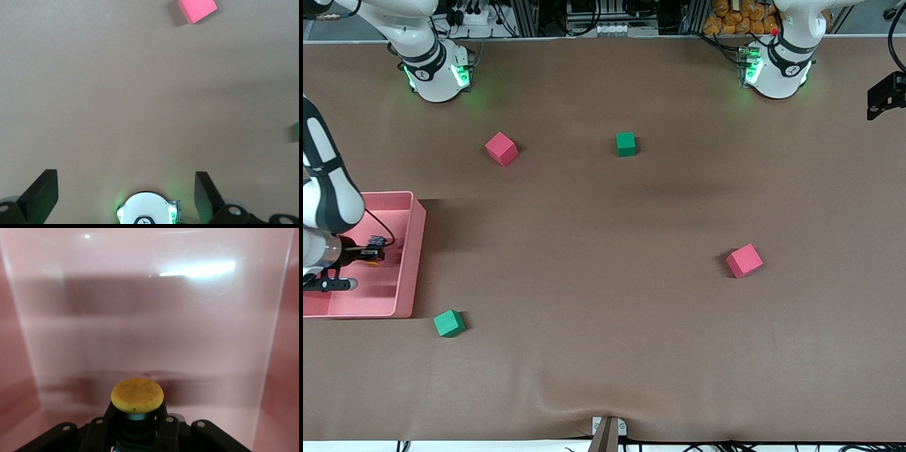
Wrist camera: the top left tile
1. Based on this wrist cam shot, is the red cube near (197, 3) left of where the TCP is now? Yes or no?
No
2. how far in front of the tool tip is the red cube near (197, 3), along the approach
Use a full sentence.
For the fingertips to be even with the red cube near (197, 3), the arm must advance 360 mm.
